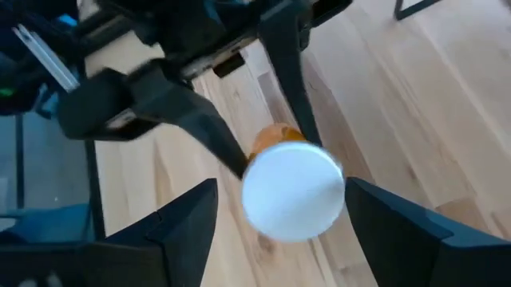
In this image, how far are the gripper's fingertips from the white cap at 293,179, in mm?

9 mm

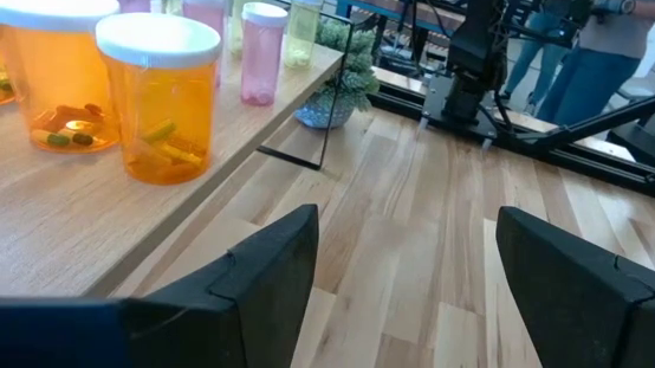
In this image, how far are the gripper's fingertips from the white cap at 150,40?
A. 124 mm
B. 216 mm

A. 124 mm

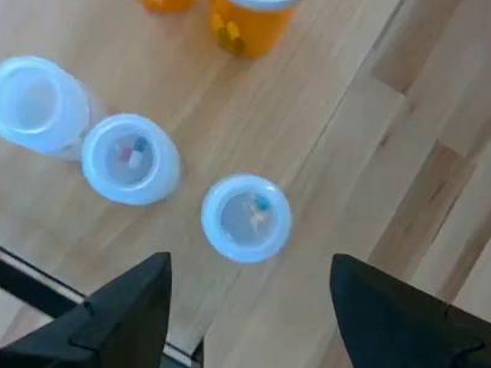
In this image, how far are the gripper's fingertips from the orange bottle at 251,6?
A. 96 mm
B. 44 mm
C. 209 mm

A. 96 mm

